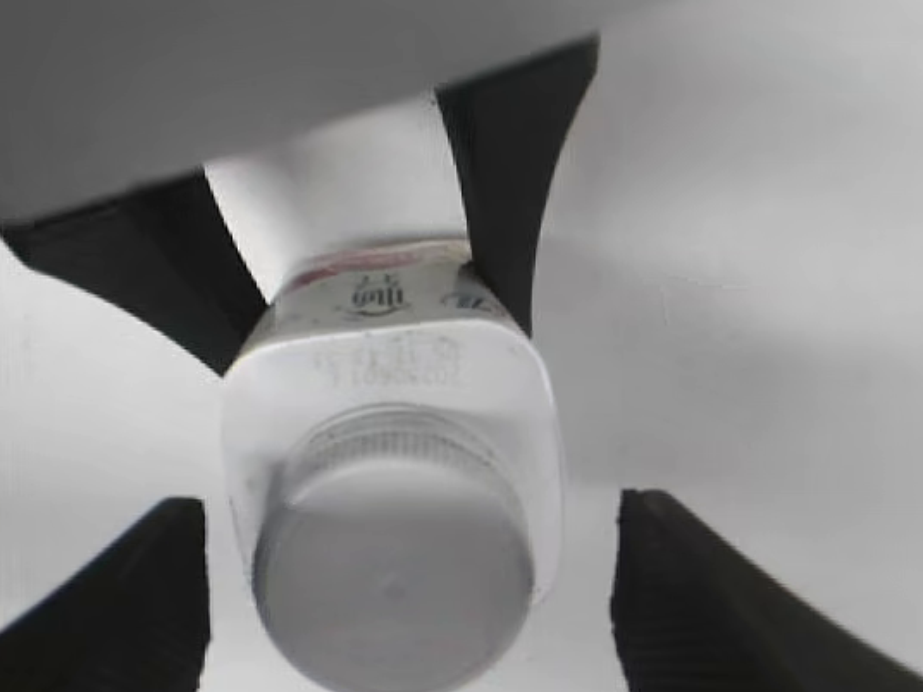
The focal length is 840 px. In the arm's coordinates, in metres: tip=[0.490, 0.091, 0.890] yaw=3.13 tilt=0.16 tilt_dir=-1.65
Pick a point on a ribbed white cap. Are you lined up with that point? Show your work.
Ribbed white cap: pixel (390, 594)
Spot straight below the gripper: (416, 559)
Offset right in the image ≈ -0.004 m
Offset up in the image ≈ -0.001 m
Image right, in the arm's axes = (cos(yaw), sin(yaw)) = (cos(3.13), sin(3.13)) = (-1.000, 0.012)
Image up, in the arm's axes = (-sin(yaw), cos(yaw)) = (-0.012, -1.000)
Move = offset right · image right + offset up · image up = -0.004 · (-1.000, 0.012) + (-0.001) · (-0.012, -1.000) = (0.004, 0.001) m
Goal = tip + move = (0.490, 0.091) + (0.004, 0.001) = (0.494, 0.092) m
Length of the move = √(0.004² + 0.001²) = 0.004 m
Lined up (within 0.02 m)? 0.004 < 0.02, so yes
